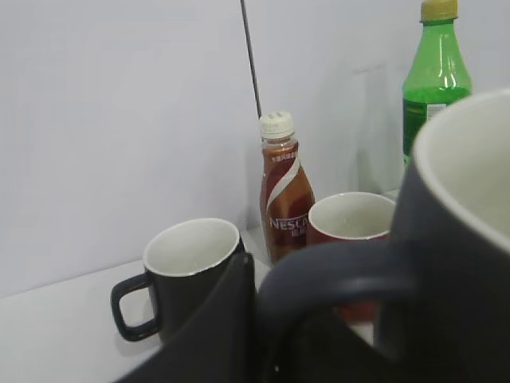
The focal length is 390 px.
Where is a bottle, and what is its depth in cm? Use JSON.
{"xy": [288, 199], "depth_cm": 37.7}
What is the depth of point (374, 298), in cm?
7.9
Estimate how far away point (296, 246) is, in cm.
39.1
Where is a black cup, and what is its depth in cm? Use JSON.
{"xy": [186, 258], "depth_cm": 35.2}
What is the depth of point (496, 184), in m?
0.116
